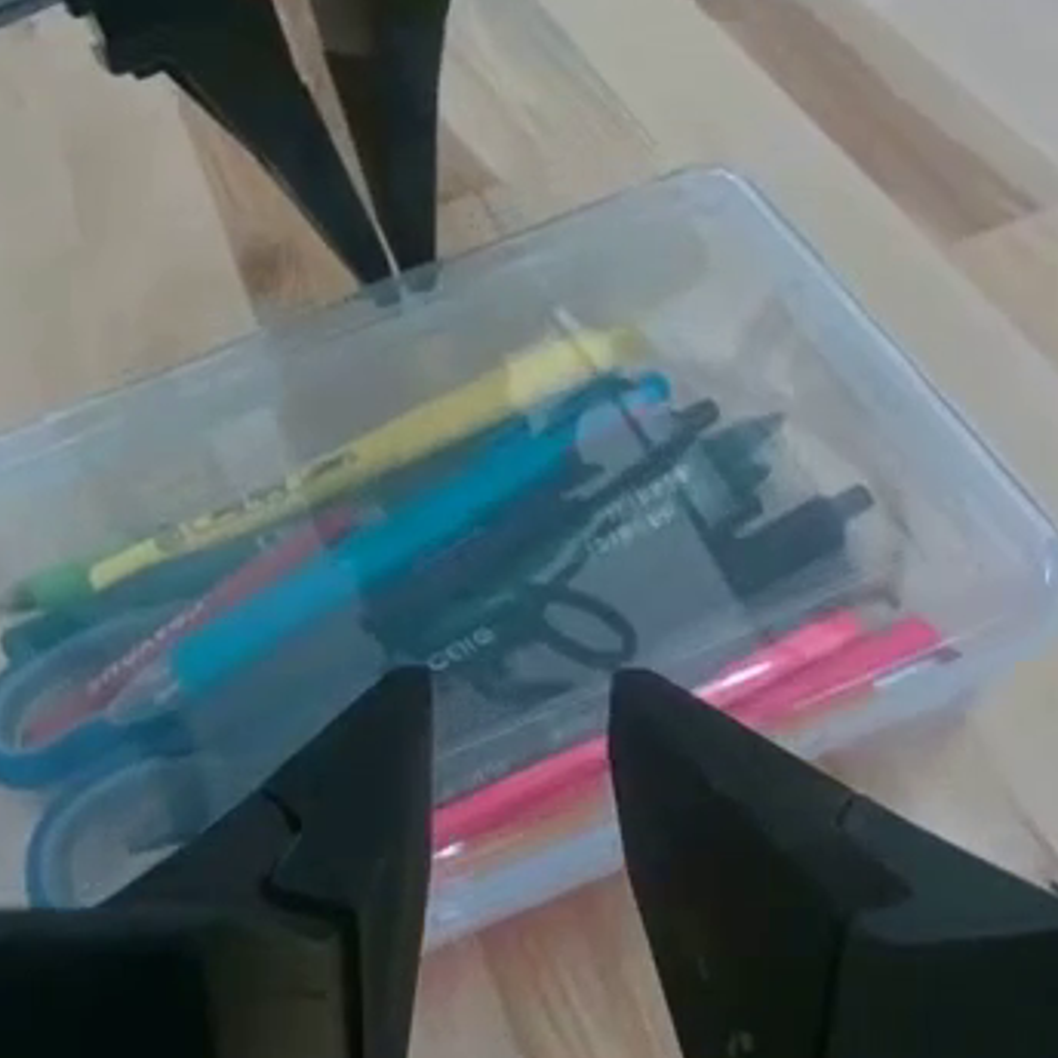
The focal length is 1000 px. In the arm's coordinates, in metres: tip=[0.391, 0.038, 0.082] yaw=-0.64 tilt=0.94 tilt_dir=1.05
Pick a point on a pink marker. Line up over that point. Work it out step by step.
Pink marker: at (785, 662)
Spot straight below the gripper: (566, 906)
Gap right in the image ≈ 0.047 m
Gap up in the image ≈ 0.042 m
Image right, in the arm's axes = (cos(yaw), sin(yaw)) = (cos(-0.64), sin(-0.64)) = (0.802, -0.597)
Image up, in the arm's axes = (-sin(yaw), cos(yaw)) = (0.597, 0.802)
Move = gap right × image right + gap up × image up = 0.047 × (0.802, -0.597) + 0.042 × (0.597, 0.802) = (0.063, 0.006) m
Goal = tip + move = (0.391, 0.038) + (0.063, 0.006) = (0.454, 0.044) m
Distance to move = √(0.063² + 0.006²) = 0.063 m
Lined up before the move (within 0.02 m)? 0.063 ≥ 0.02, so no
